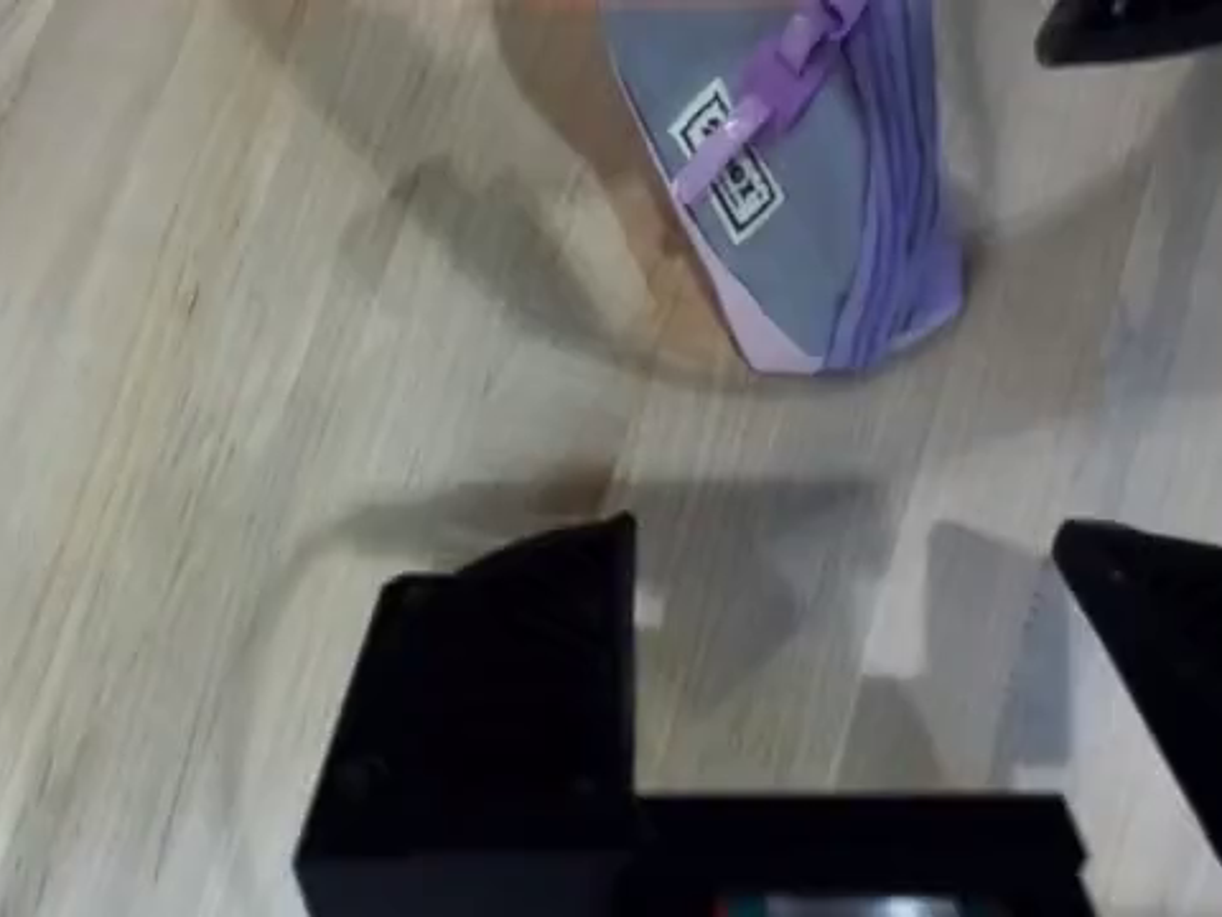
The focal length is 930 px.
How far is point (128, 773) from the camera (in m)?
0.282
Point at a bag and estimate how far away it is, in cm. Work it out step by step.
Pixel: (780, 92)
Edge pixels: (670, 193), (938, 160)
Apparent size = √((938 - 670)² + (193 - 160)²) = 270 px
Physical size ≈ 7.3 cm
Depth = focal length × physical size / apparent size = 930 × 7.3 / 270 = 25.1 cm
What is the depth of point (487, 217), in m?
0.303
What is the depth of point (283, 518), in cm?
29.1
